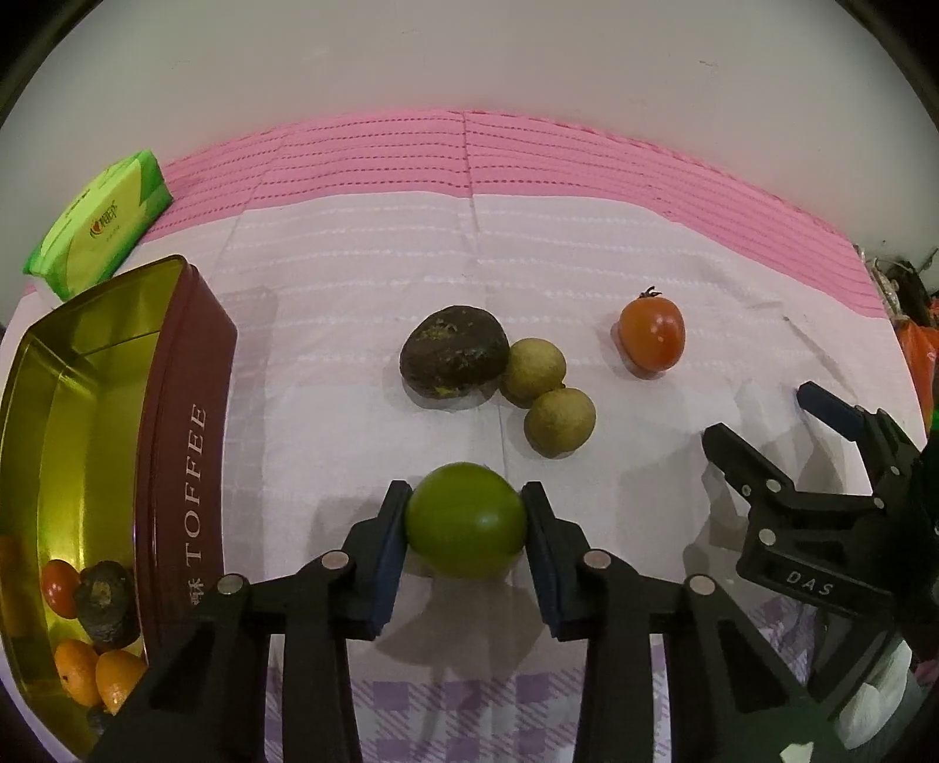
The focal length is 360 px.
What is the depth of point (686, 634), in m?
0.055
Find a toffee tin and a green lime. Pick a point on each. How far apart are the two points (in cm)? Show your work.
Toffee tin: pixel (194, 470), depth ≈ 10.4 cm
Green lime: pixel (465, 520), depth ≈ 9.5 cm
Offset across the image ≈ 10.0 cm
Depth offset = 10.4 - 9.5 = 0.9 cm
Total distance = √(offset across the image² + depth offset²) = √(10.0² + 0.9²) = 10.0 cm
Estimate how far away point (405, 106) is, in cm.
24.5
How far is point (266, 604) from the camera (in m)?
0.064
